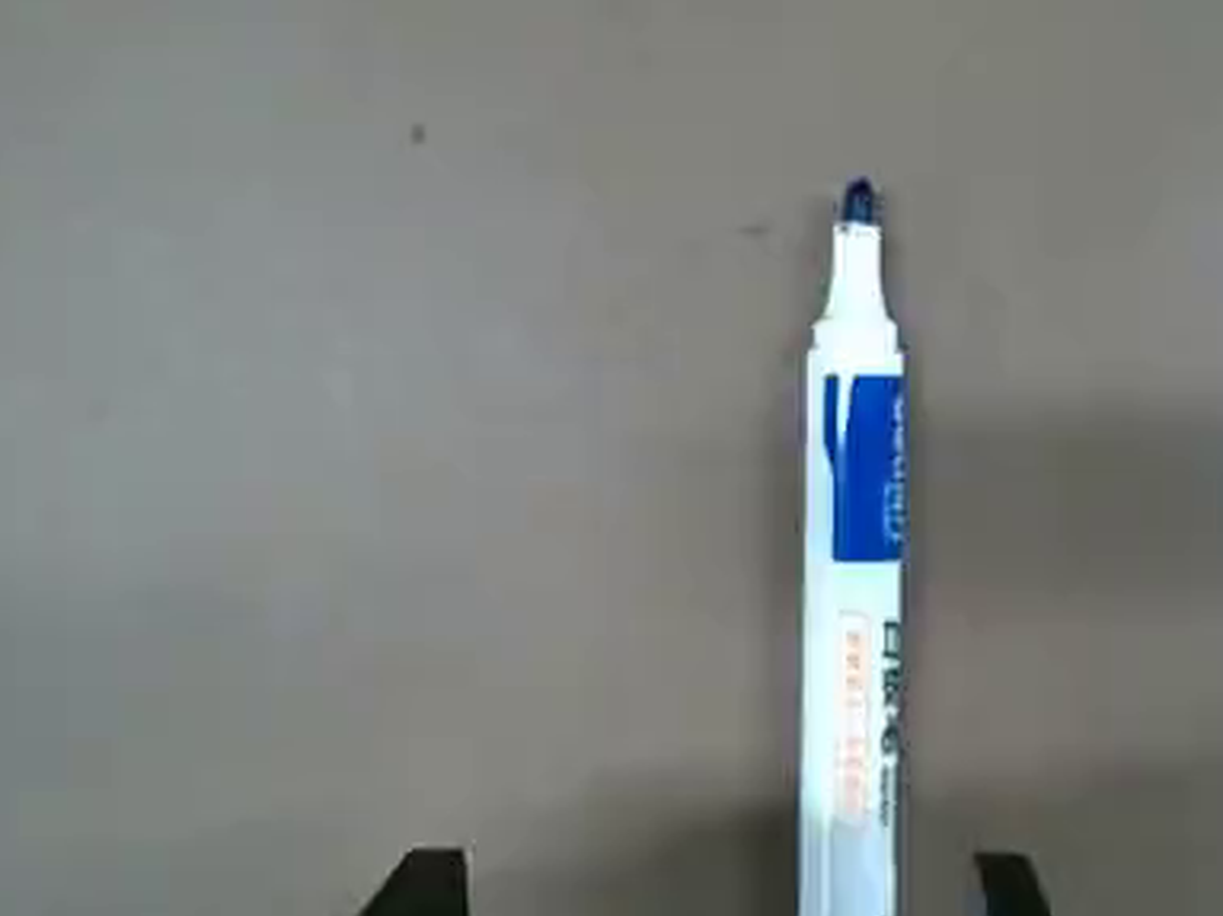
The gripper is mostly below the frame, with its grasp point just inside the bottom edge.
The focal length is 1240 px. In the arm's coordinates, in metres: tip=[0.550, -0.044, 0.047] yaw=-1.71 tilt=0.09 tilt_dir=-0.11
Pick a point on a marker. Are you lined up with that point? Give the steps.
Marker: pixel (857, 355)
Spot straight below the gripper: (741, 804)
Gap right in the image ≈ 0.018 m
Gap up in the image ≈ 0.070 m
Image right, in the arm's axes = (cos(yaw), sin(yaw)) = (cos(-1.71), sin(-1.71)) = (-0.139, -0.990)
Image up, in the arm's axes = (-sin(yaw), cos(yaw)) = (0.990, -0.139)
Move = gap right · image right + gap up · image up = 0.018 · (-0.139, -0.990) + 0.070 · (0.990, -0.139) = (0.067, -0.028) m
New position = tip + move = (0.550, -0.044) + (0.067, -0.028) = (0.617, -0.072) m
Length of the move = √(0.067² + (-0.028)²) = 0.073 m
Lined up (within 0.02 m)? 0.073 ≥ 0.02, so no
